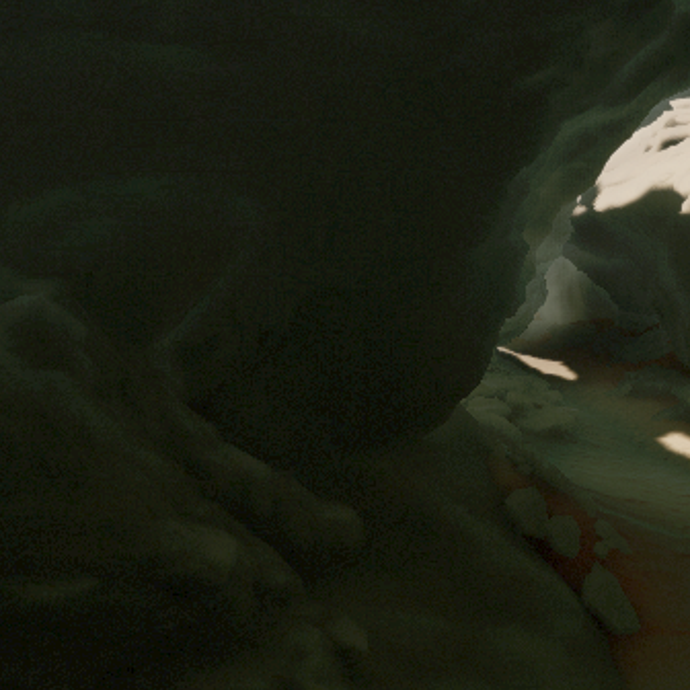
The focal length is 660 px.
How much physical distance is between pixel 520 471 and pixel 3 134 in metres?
12.9

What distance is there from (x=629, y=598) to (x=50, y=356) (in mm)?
11426

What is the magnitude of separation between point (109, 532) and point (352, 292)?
22.9ft

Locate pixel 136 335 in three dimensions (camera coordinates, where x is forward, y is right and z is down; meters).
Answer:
(11.05, -3.60, -0.13)

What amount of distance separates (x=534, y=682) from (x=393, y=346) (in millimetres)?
6339

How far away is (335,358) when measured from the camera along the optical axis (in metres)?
12.8

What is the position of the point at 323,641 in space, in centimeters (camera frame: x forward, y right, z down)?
(945, -34, 442)

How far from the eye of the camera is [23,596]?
6513mm

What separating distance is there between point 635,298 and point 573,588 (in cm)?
3101

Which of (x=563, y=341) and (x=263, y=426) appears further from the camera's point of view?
(x=563, y=341)

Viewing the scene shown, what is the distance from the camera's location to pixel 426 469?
44.7 feet

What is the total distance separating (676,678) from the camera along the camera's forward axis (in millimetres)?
11357

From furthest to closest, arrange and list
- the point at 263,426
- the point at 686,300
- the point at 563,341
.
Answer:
the point at 563,341
the point at 686,300
the point at 263,426

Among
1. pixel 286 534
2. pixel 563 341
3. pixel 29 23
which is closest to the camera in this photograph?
pixel 286 534

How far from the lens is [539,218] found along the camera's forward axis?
1886 centimetres

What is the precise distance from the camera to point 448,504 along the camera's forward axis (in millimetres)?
12944

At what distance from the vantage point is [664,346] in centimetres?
3765

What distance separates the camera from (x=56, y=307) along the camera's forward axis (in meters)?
9.17

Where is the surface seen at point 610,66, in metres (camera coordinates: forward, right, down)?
(14.77, 5.54, -5.81)

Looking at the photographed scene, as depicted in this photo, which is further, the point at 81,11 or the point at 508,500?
the point at 81,11

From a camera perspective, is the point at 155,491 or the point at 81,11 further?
the point at 81,11

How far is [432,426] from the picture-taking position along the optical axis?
13929 millimetres

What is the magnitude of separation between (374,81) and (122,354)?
7.73 meters
